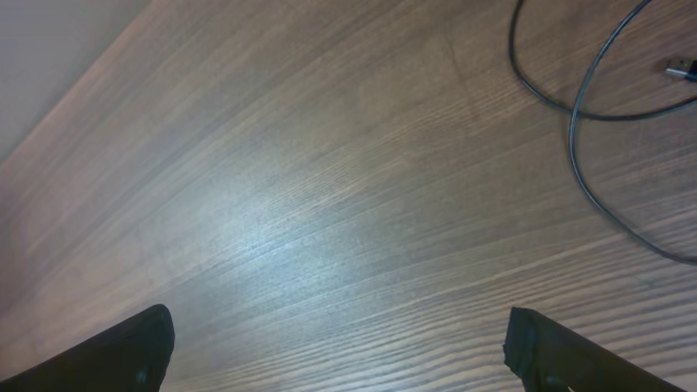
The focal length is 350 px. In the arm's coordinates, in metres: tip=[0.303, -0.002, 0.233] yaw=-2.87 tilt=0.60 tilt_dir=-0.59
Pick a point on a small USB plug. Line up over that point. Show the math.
Small USB plug: at (681, 66)
Where the gripper would land: (458, 237)
Gap right in the picture ≈ 0.155 m
Gap up in the picture ≈ 0.130 m
Picture right, in the arm's axes = (cos(yaw), sin(yaw)) = (cos(-2.87), sin(-2.87)) = (-0.963, -0.268)
Picture up, in the arm's axes = (-sin(yaw), cos(yaw)) = (0.268, -0.963)
Move = gap right × picture right + gap up × picture up = 0.155 × (-0.963, -0.268) + 0.130 × (0.268, -0.963) = (-0.114, -0.167) m
Goal = tip + move = (0.303, -0.002) + (-0.114, -0.167) = (0.189, -0.169) m
Distance to move = √((-0.114)² + (-0.167)²) = 0.202 m
Lined up before the move (within 0.02 m)? 0.202 ≥ 0.02, so no
